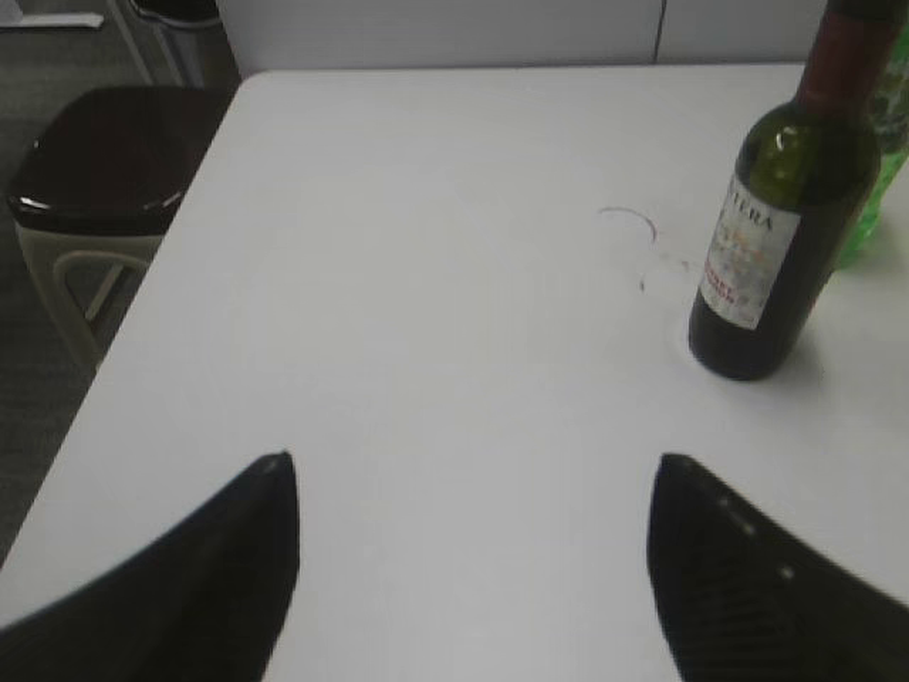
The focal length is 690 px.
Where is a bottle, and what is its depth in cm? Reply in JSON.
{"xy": [810, 159], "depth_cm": 31.3}
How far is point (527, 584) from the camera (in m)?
0.344
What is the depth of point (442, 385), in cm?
42.2
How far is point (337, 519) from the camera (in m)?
0.370
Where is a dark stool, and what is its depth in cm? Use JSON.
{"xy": [100, 185], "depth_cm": 93.1}
